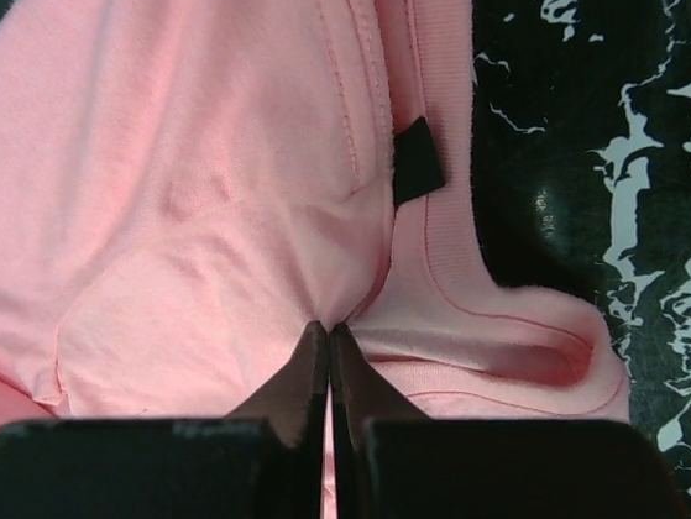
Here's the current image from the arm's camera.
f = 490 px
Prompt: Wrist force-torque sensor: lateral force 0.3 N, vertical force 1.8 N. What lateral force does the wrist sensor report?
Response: The wrist sensor reports a lateral force of 0.3 N.

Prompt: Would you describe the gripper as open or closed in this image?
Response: Closed, or very nearly so

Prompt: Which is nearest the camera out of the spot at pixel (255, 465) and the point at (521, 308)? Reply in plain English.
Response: Comparing the spot at pixel (255, 465) with the point at (521, 308), the nearer to the camera is the spot at pixel (255, 465).

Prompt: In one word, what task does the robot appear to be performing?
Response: Folding

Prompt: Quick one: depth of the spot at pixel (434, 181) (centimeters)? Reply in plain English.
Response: The camera sees the spot at pixel (434, 181) at a depth of 11.9 centimeters.

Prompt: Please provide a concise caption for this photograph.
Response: A dark gripper holds a pink garment above a black surface with white marble-like veining.

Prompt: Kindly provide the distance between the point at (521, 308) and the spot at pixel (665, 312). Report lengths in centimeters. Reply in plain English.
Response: The straight-line distance between the point at (521, 308) and the spot at pixel (665, 312) is 3.8 centimeters.

